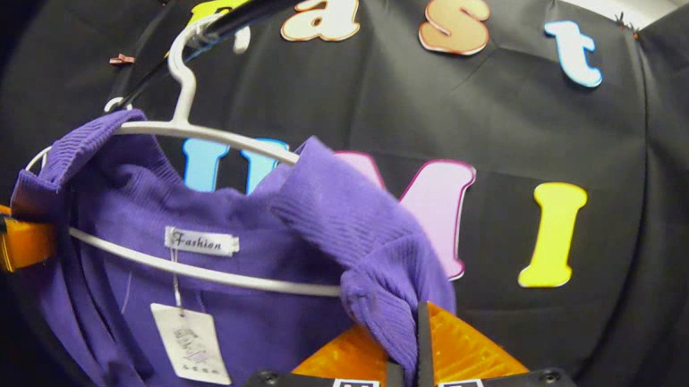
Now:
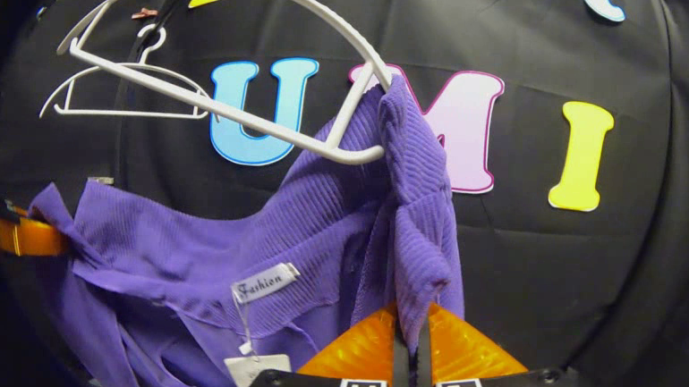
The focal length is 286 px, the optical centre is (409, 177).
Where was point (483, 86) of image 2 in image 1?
[454, 176]
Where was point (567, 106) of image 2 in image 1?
[539, 189]
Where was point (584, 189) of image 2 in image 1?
[555, 266]
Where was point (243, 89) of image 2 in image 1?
[214, 168]
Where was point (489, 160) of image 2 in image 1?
[460, 249]
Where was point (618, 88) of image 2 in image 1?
[592, 160]
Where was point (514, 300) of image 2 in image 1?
hidden
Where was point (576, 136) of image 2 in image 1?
[548, 217]
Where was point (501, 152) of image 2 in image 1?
[472, 240]
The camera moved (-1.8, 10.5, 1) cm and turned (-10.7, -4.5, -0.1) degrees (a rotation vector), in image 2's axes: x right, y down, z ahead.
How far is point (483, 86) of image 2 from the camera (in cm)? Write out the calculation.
In image 1: (454, 176)
Lens distortion: too large to triangulate
Depth by eye ≈ 59.1 cm
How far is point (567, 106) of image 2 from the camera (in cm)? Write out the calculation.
In image 1: (539, 189)
Lens distortion: too large to triangulate
Depth by eye ≈ 59.2 cm
